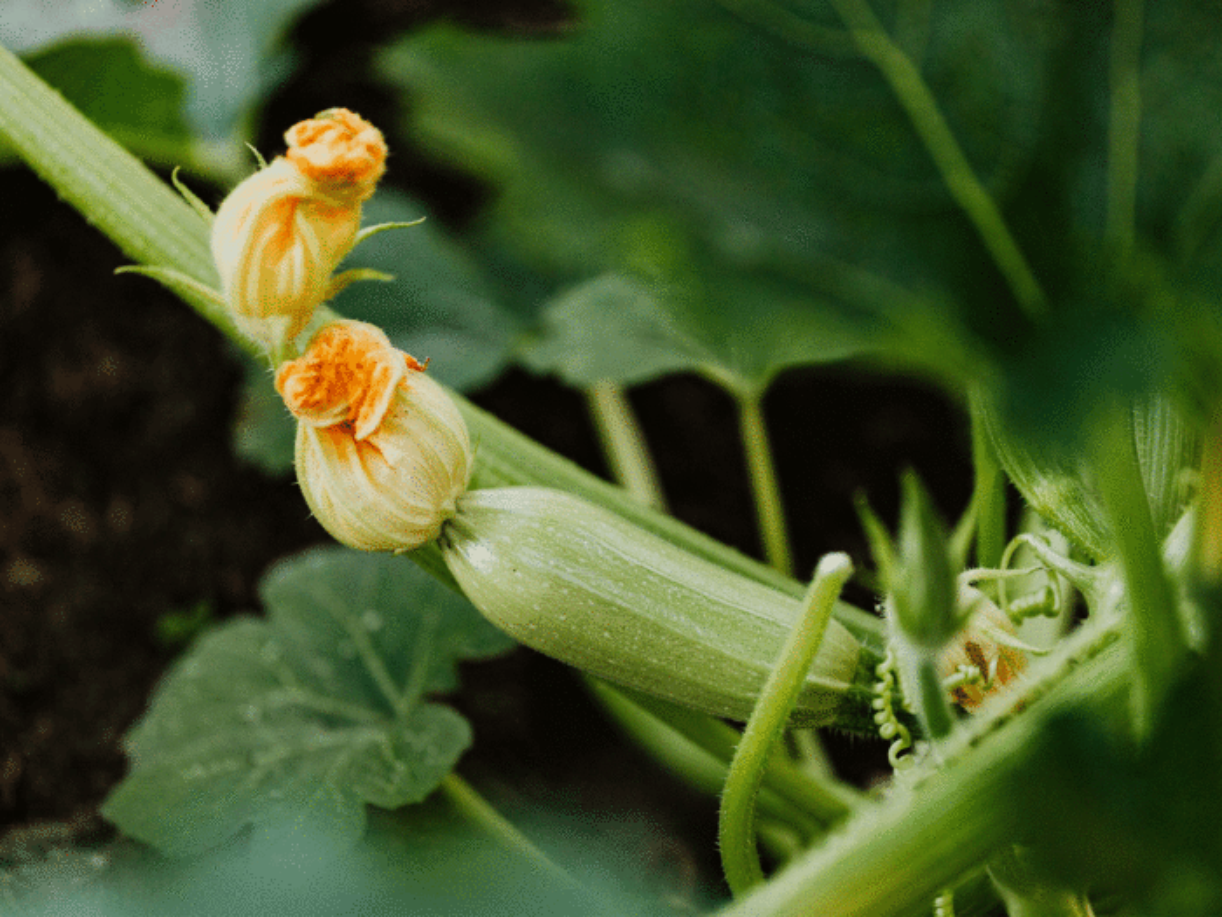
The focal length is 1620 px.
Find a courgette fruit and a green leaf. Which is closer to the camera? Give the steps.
Courgette fruit: at (636, 603), depth ≈ 48.4 cm
Green leaf: at (306, 710), depth ≈ 62.3 cm
Compare the depths: 48.4 < 62.3
Closer to the camera: courgette fruit
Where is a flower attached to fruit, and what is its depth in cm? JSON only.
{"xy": [295, 224], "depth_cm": 45.4}
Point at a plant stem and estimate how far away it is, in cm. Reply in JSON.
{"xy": [774, 722], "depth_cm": 46.0}
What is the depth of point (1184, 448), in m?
0.488
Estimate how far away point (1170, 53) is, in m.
0.489
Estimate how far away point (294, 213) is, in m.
0.453
